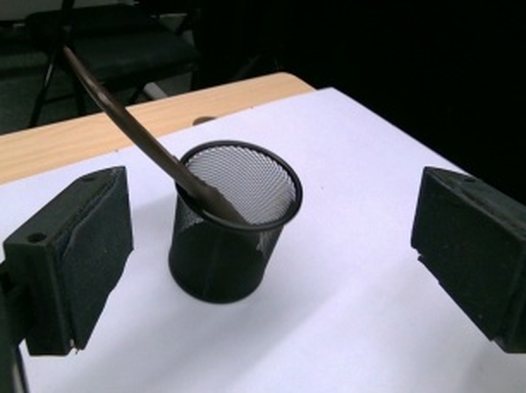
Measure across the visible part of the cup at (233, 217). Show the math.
Physical size ≈ 12.8 cm
Edges: (216, 303), (248, 143)
Apparent size = √((248 − 216)² + (303 − 143)²) = 163 px
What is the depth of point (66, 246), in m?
0.070
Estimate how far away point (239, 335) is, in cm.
28.1
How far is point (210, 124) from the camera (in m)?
0.469
